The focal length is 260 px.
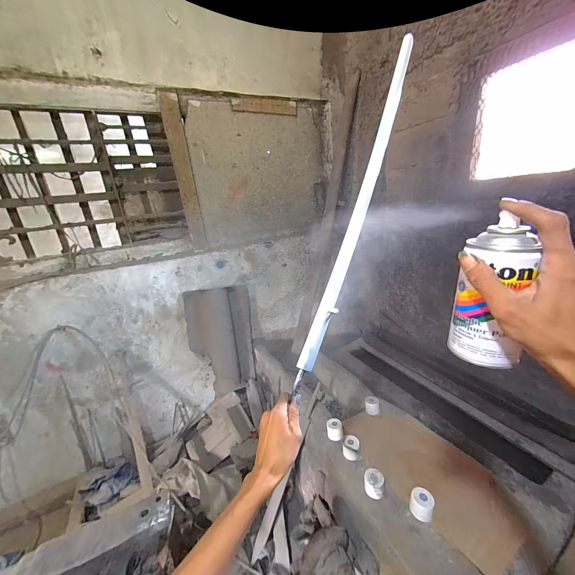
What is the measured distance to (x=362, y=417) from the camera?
1212 mm

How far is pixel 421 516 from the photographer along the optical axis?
775 millimetres

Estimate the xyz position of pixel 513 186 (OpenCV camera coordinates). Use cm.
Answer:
(100.2, -44.7, 113.9)

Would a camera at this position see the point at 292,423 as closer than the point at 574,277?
No

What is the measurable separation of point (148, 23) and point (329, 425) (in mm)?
2117

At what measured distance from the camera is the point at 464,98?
1.20 meters

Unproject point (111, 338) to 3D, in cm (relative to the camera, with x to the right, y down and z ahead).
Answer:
(-100.5, 29.1, 146.5)

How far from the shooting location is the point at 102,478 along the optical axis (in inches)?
54.01

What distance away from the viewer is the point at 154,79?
1356 mm

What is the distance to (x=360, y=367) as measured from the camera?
1683mm

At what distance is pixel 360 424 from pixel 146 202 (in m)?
1.64

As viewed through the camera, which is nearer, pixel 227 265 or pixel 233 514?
pixel 233 514

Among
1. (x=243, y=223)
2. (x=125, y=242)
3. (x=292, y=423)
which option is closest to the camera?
(x=292, y=423)

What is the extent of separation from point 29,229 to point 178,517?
1.62 m

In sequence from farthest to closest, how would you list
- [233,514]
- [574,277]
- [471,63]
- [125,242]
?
[125,242], [471,63], [233,514], [574,277]

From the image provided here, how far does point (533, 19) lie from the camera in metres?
0.95

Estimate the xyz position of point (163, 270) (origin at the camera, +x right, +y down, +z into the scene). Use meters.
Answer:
(-0.734, -0.098, 1.522)

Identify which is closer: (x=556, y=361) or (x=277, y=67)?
(x=556, y=361)

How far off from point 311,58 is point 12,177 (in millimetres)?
1811

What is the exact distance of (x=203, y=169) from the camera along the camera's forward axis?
1517mm

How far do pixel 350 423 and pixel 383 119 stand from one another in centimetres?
117.7

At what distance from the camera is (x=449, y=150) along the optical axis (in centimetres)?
133.1

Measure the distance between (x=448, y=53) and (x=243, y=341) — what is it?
75.38 inches
